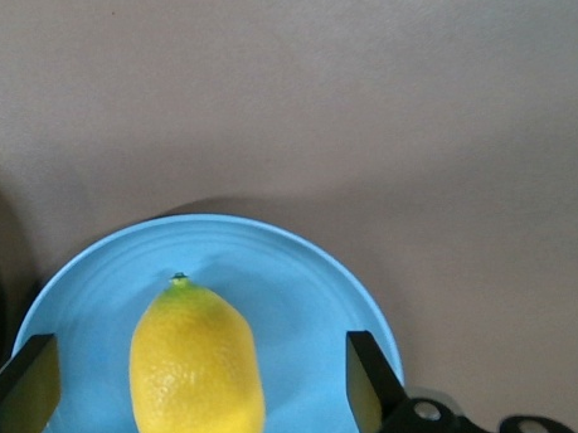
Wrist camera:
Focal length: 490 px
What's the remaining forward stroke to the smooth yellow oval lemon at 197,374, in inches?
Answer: 1.1 inches
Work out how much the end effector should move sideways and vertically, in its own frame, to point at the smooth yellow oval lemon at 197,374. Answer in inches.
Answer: left: 0.2 inches, down: 1.1 inches
